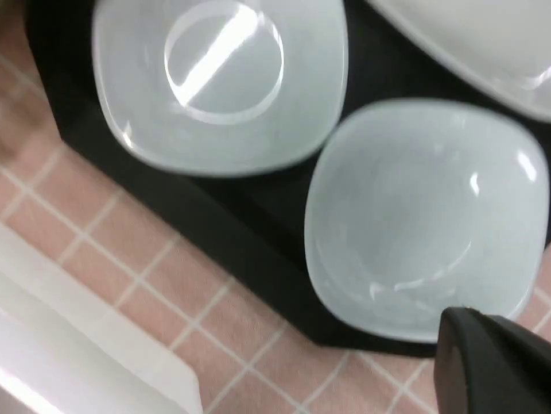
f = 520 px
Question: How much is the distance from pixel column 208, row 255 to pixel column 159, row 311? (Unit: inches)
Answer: Roughly 2.0 inches.

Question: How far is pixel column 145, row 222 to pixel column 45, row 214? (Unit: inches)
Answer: Roughly 2.1 inches.

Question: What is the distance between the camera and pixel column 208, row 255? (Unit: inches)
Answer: Roughly 10.3 inches.

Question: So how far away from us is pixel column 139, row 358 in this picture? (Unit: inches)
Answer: Roughly 10.4 inches.

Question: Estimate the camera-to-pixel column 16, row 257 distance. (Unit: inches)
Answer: Roughly 10.1 inches.

